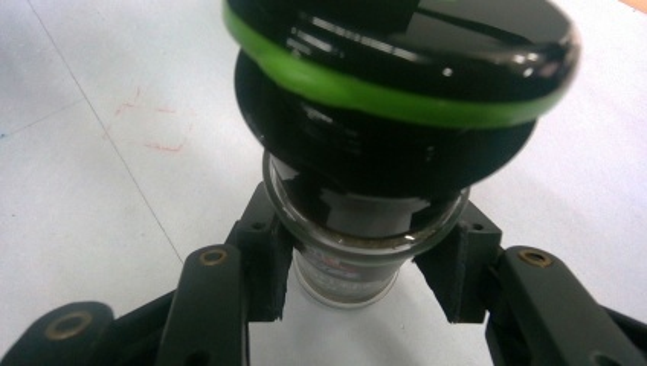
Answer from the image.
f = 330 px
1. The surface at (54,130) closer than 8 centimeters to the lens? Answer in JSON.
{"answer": false}
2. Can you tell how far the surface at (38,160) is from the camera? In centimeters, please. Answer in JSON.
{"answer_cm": 16.0}
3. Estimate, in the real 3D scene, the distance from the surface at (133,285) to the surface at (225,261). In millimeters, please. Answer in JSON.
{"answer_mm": 92}
